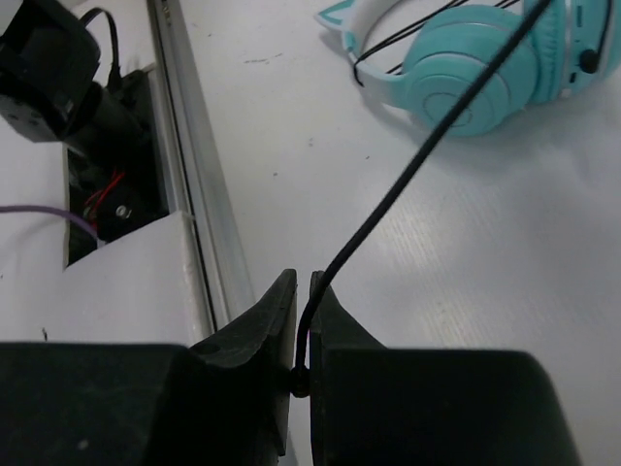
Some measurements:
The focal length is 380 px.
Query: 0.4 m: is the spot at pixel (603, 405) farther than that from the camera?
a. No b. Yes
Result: a.
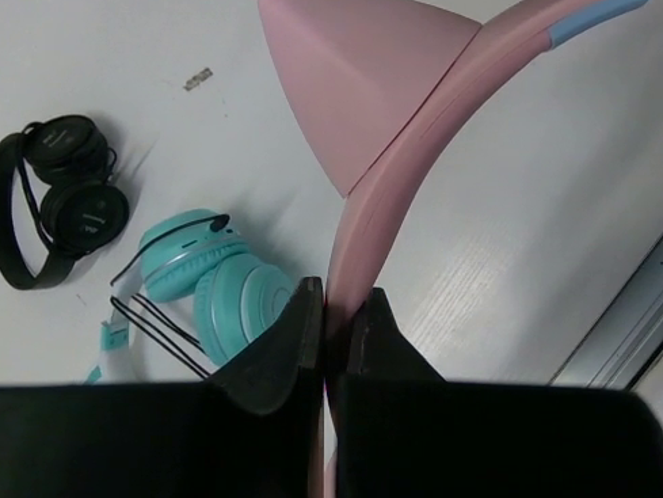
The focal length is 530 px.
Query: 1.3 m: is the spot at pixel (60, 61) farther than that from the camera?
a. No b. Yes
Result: a.
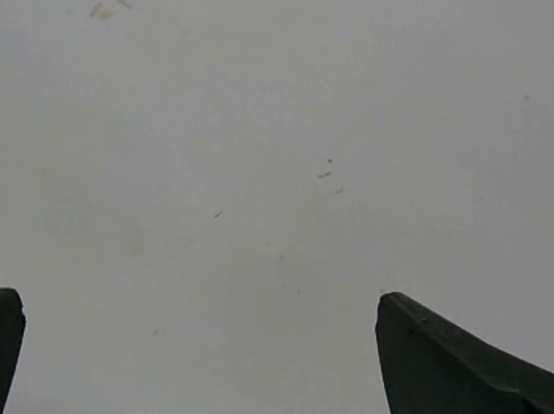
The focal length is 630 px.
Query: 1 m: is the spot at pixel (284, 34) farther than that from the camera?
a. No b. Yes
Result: a.
